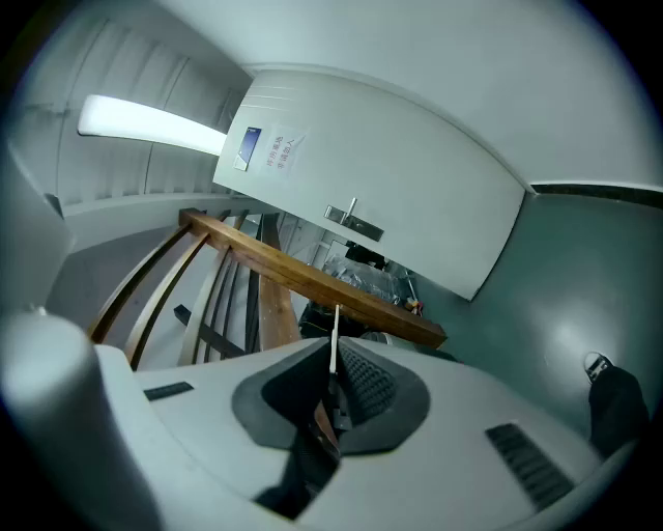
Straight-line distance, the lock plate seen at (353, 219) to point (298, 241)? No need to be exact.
171 inches.

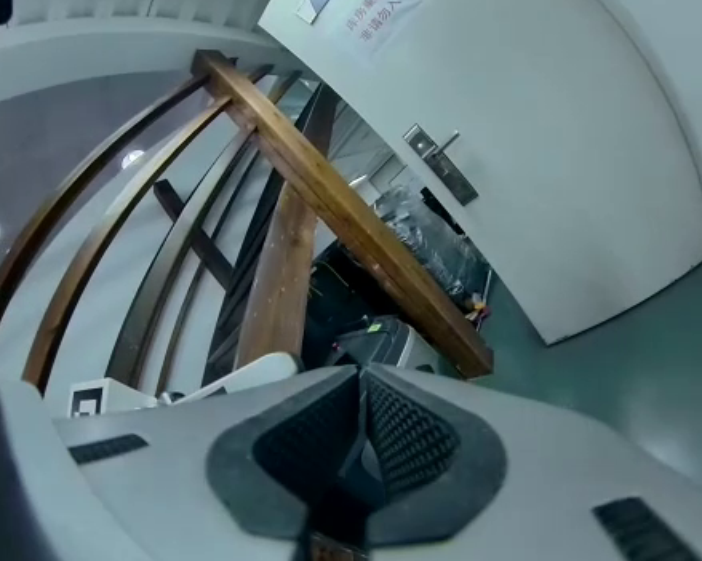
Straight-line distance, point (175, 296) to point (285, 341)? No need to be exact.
64 inches.

